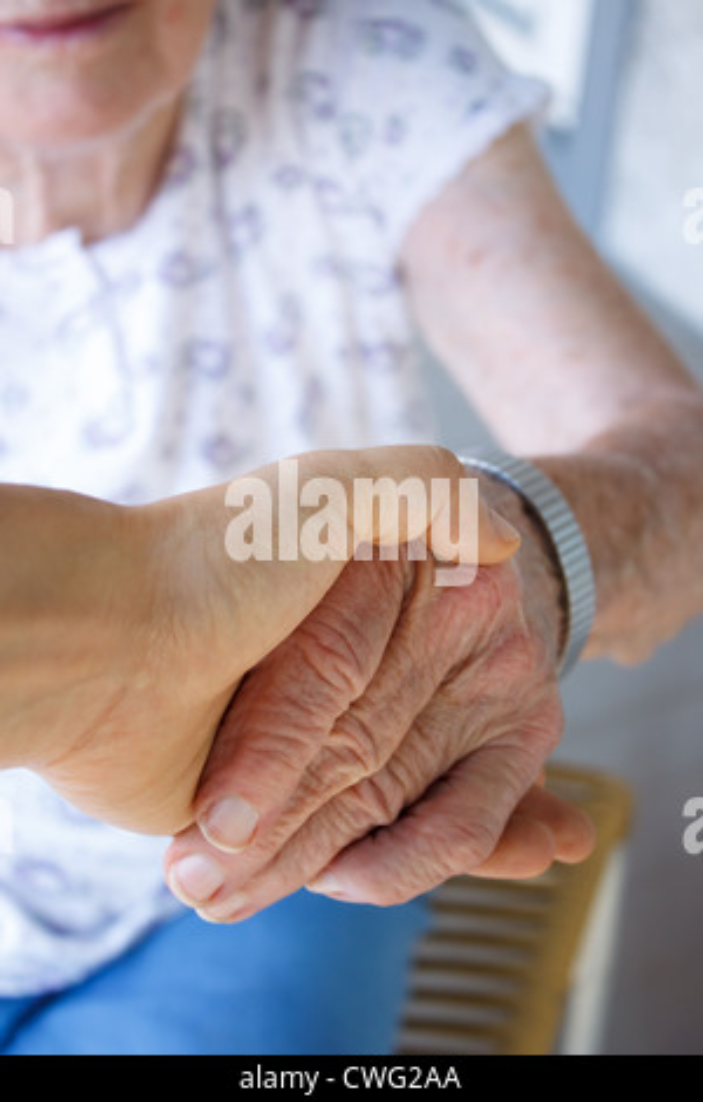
What does the silver wristwatch measure lengthwise? Use a full sentence. Answer: Lengthwise, the silver wristwatch comes in at around 2.3 in.
